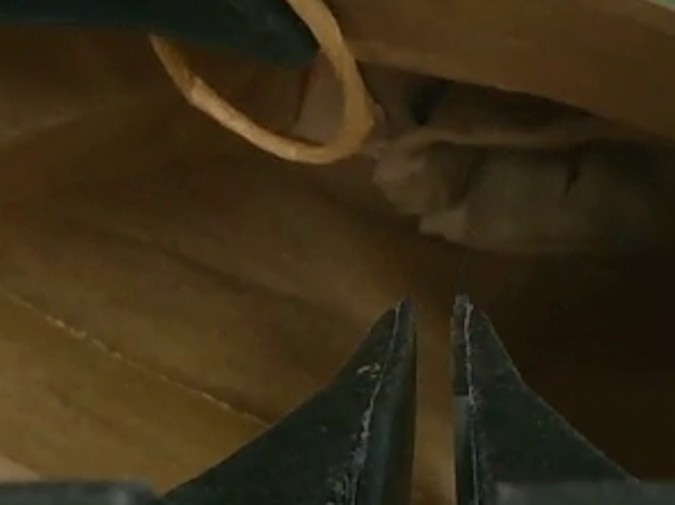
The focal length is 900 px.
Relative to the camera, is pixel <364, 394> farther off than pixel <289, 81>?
nope

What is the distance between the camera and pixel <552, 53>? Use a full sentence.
Pixel <552, 53> is at a depth of 12.4 cm.

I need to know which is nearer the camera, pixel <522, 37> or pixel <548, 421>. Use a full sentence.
Of pixel <522, 37> and pixel <548, 421>, the shallower in depth is pixel <548, 421>.

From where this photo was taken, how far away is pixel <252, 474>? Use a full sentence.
The distance from the camera to pixel <252, 474> is 8.5 cm.

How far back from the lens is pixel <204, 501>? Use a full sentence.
Pixel <204, 501> is at a depth of 7.9 cm.

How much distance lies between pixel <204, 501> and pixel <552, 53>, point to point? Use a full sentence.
The real-world distance between pixel <204, 501> and pixel <552, 53> is approximately 7.9 cm.

